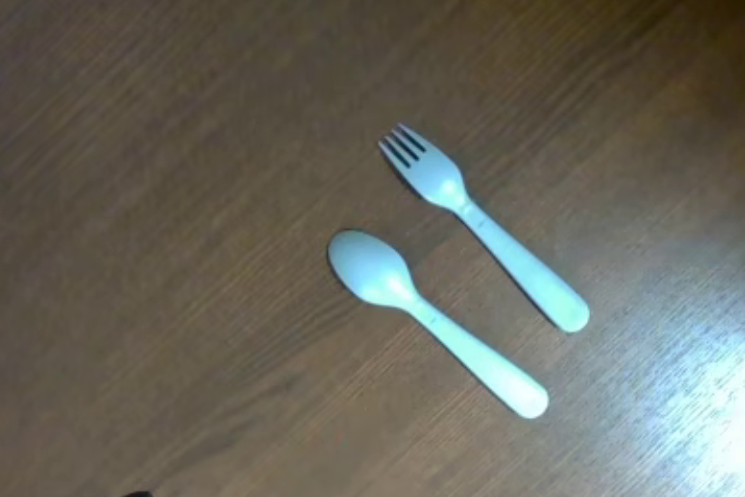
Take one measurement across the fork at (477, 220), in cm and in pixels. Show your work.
Actual span ≈ 15.8 cm
Endpoints: (391, 133), (582, 325)
Apparent span = √((582 - 391)² + (325 - 133)²) = 271 px
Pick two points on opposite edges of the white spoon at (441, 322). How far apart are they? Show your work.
Actual span ≈ 15.9 cm
Endpoints: (333, 241), (548, 402)
Apparent span = √((548 - 333)² + (402 - 241)²) = 269 px
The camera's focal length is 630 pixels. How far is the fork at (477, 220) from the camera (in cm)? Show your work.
Depth = focal length × actual span / apparent span = 630 × 15.8 / 271 = 36.7 cm
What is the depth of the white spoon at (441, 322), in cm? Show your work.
Depth = focal length × actual span / apparent span = 630 × 15.9 / 269 = 37.2 cm
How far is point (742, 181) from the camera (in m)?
0.383
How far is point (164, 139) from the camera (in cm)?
34.2
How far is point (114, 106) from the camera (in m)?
0.337
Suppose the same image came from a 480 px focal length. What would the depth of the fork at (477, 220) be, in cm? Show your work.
Depth = focal length × actual span / apparent span = 480 × 15.8 / 271 = 28.0 cm
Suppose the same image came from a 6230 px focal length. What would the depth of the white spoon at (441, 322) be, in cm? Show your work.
Depth = focal length × actual span / apparent span = 6230 × 15.9 / 269 = 368.2 cm
